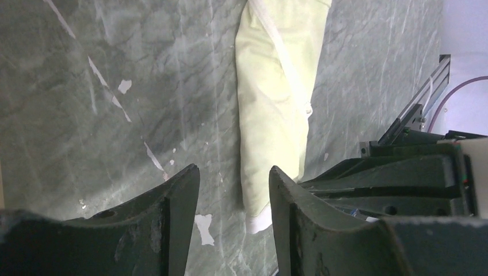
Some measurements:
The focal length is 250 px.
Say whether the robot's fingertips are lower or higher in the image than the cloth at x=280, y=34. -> lower
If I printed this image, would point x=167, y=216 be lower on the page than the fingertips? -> yes
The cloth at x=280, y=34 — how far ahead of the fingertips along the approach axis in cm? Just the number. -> 11.0
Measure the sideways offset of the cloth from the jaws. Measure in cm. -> right 3.5
